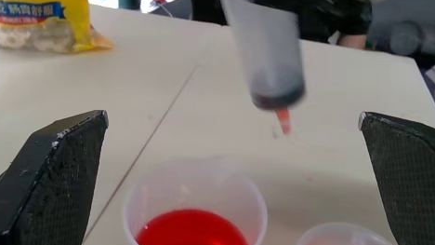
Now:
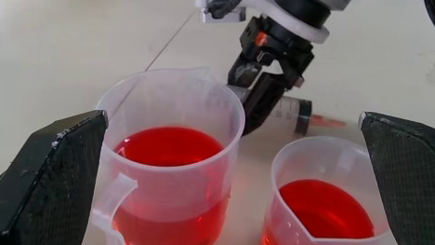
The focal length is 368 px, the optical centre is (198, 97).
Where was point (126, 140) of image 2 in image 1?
[147, 226]
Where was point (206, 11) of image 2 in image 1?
moved
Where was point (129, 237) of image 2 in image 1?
out of view
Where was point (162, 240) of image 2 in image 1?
out of view
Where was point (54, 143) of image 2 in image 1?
on the gripper
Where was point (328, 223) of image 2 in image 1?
out of view
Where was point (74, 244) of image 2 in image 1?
on the gripper
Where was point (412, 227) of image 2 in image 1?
on the gripper
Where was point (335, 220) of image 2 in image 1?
out of view
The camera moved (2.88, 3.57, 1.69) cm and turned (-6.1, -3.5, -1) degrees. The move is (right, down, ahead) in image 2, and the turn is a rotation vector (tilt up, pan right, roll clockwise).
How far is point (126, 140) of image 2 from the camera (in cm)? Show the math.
Same point in image 1: (147, 226)
Lens distortion: small
Without the rotation = (147, 226) rotated by (6.1, 3.5, 1) degrees = (169, 182)
Disparity in x = 169 - 126 = 43 px
Pixels from centre = 169 - 198 = -29 px
Depth = (focal length * move right - pixels from centre * move ahead) / disparity = (368 * 2.88 - (-29) * 1.69) / 43 = (1059.84 - (-49.01)) / 43 = 1108.85 / 43 = 25.8 cm
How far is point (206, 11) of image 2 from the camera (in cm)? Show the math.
Same point in image 1: it moved, so can't triangulate
Estimated depth ≈ 29.6 cm
